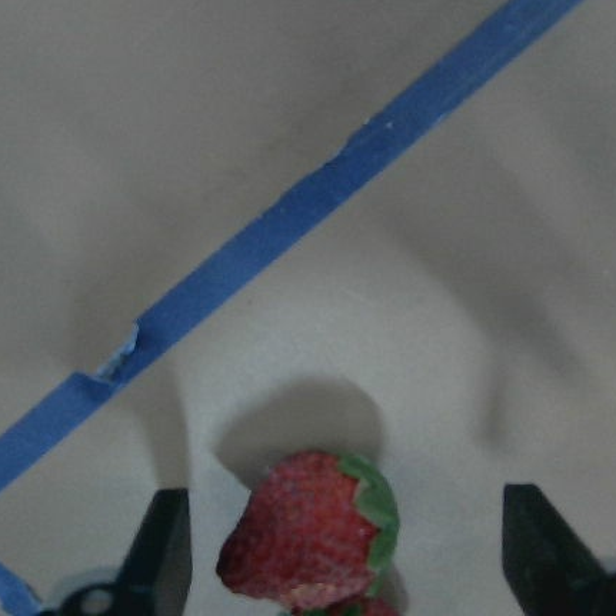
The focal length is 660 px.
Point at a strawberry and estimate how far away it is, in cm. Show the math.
Location: (312, 543)
Endpoints: (247, 508), (391, 555)
Size in the image = √((391 - 247)² + (555 - 508)²) = 151 px
True size ≈ 3.2 cm
Depth = focal length × true size / size in the image = 660 × 3.2 / 151 = 14.0 cm
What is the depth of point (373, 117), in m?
0.134
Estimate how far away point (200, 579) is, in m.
0.165
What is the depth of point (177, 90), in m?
0.128
